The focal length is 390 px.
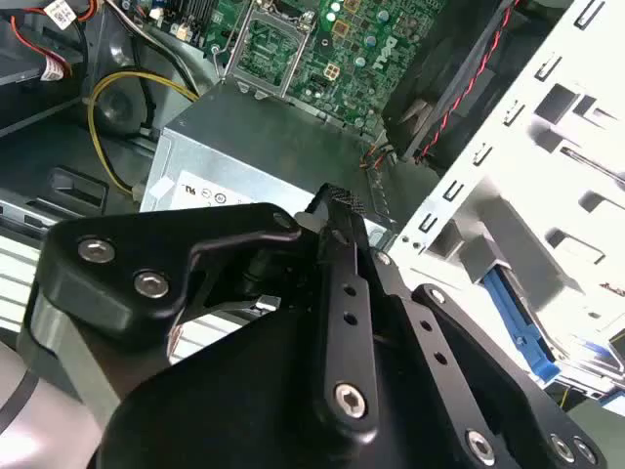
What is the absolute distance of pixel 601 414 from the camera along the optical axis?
1.74m

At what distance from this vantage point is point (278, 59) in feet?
1.01

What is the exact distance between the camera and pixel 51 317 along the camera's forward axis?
2.79 inches

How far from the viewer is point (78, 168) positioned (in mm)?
289

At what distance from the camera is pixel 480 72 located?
0.575ft

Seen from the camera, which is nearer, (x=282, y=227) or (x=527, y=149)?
(x=282, y=227)

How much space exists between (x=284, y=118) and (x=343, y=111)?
0.189 ft

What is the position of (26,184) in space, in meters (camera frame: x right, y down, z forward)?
(-0.177, -0.030, 0.239)

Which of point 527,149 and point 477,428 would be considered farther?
point 527,149

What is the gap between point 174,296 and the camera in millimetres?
71

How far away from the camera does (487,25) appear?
16.8 centimetres

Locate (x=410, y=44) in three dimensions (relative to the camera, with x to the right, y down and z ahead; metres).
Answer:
(0.078, -0.146, 0.300)

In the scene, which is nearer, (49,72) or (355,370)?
(355,370)

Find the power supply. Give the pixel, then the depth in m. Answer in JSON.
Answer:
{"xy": [254, 147], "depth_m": 0.232}

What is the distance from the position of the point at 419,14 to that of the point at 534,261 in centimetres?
20.8

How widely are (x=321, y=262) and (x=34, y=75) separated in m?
0.27

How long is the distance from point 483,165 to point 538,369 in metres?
0.19

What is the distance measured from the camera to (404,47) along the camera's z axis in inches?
11.84
